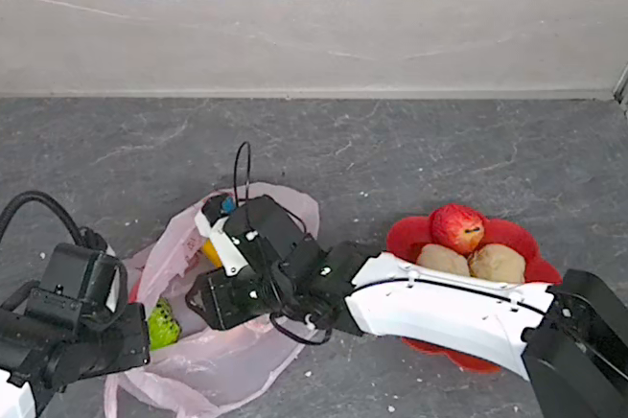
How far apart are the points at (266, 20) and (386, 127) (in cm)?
27.3
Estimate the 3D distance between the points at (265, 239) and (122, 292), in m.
0.147
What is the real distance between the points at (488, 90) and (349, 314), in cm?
76.0
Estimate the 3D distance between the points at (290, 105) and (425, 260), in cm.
38.8
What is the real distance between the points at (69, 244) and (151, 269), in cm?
22.0
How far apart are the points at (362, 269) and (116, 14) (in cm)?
68.7
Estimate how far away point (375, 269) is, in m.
0.642
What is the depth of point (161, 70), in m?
1.237
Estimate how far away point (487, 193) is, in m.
1.105
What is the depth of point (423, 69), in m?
1.223
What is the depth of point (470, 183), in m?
1.120
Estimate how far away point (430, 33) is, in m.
1.167
